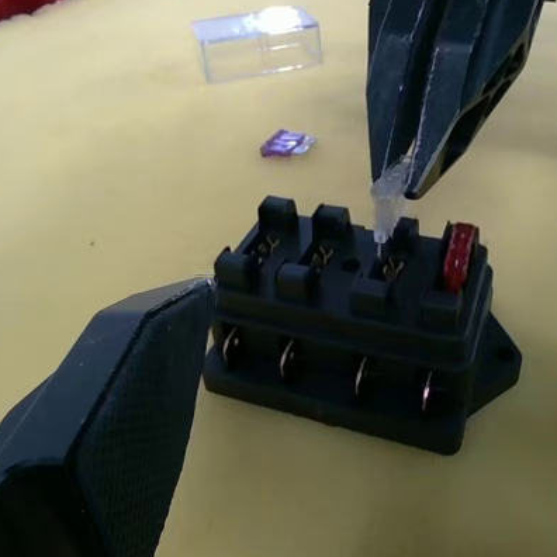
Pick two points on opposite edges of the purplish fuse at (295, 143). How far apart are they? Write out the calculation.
True size ≈ 2.2 cm
Edge pixels: (263, 143), (314, 143)
Size in the image = 314 − 263 = 51 px
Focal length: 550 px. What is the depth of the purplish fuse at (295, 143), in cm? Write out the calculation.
Distance from the camera = focal length × true size / size in the image = 550 × 2.2 / 51 = 23.7 cm
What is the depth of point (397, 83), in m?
0.114
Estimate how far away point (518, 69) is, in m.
0.120
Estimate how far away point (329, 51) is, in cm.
32.9
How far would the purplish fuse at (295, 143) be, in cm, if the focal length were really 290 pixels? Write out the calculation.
Distance from the camera = focal length × true size / size in the image = 290 × 2.2 / 51 = 12.5 cm
